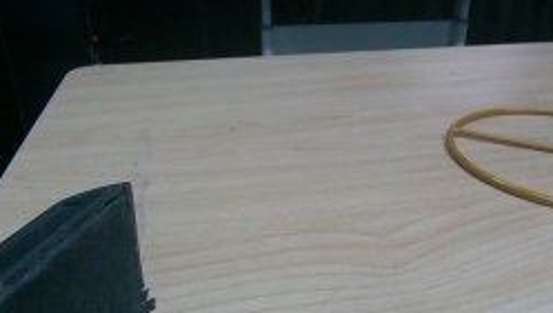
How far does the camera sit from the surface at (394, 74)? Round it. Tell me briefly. Looking through the camera, the surface at (394, 74) is about 49 cm away.
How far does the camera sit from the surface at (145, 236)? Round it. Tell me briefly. Looking through the camera, the surface at (145, 236) is about 24 cm away.
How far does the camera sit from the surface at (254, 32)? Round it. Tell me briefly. Looking through the camera, the surface at (254, 32) is about 177 cm away.
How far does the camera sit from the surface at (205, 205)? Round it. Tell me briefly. Looking through the camera, the surface at (205, 205) is about 27 cm away.
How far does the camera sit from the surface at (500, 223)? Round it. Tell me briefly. Looking through the camera, the surface at (500, 223) is about 24 cm away.
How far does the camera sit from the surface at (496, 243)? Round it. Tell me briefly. Looking through the camera, the surface at (496, 243) is about 23 cm away.
